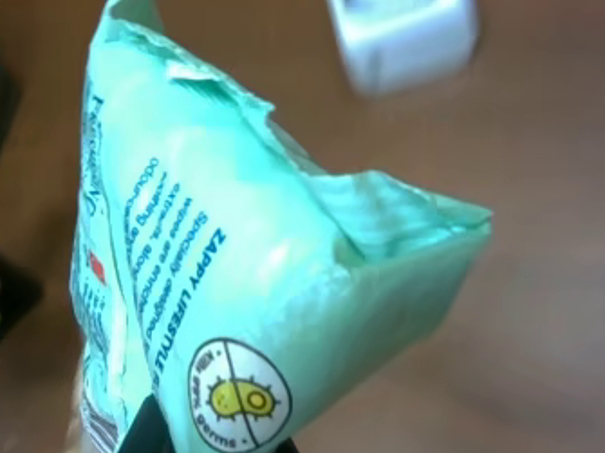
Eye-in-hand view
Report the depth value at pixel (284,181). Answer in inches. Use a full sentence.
Relative to the camera, pixel (284,181) sits at a depth of 2.7 in.
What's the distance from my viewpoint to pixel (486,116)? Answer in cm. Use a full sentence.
In this image, the depth of pixel (486,116) is roughly 45.8 cm.
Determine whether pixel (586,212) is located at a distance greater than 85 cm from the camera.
No.
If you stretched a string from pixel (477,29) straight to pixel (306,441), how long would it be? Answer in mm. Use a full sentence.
The actual distance between pixel (477,29) and pixel (306,441) is close to 344 mm.
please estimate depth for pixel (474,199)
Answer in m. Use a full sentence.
Seen from the camera, pixel (474,199) lies at a depth of 0.441 m.
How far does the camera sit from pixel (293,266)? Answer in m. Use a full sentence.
The distance from the camera to pixel (293,266) is 0.063 m.
